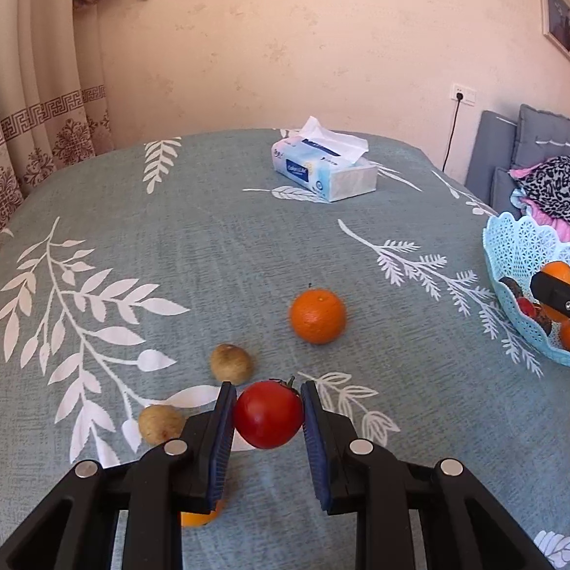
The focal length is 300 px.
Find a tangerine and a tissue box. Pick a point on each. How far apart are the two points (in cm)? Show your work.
Tangerine: pixel (316, 316), depth ≈ 19.9 cm
Tissue box: pixel (324, 167), depth ≈ 32.4 cm
Offset in the image plane ≈ 17.9 cm
Depth offset = 32.4 - 19.9 = 12.5 cm
Distance = √(offset in the image plane² + depth offset²) = √(17.9² + 12.5²) = 21.8 cm
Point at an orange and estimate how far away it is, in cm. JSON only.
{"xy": [199, 519], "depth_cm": 12.0}
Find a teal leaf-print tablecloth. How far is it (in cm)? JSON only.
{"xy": [86, 363], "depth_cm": 19.8}
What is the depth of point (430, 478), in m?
0.062
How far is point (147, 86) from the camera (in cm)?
76.9
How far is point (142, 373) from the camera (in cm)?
19.5
